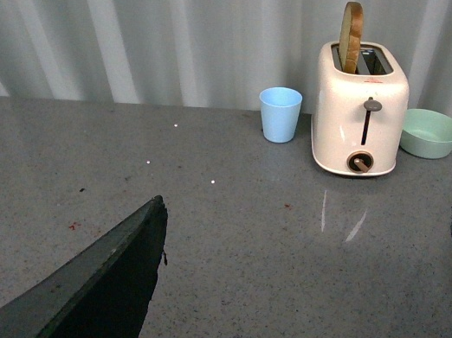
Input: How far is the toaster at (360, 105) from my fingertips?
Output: approx 400 millimetres
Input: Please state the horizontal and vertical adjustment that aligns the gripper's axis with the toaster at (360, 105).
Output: right by 108 millimetres; down by 134 millimetres
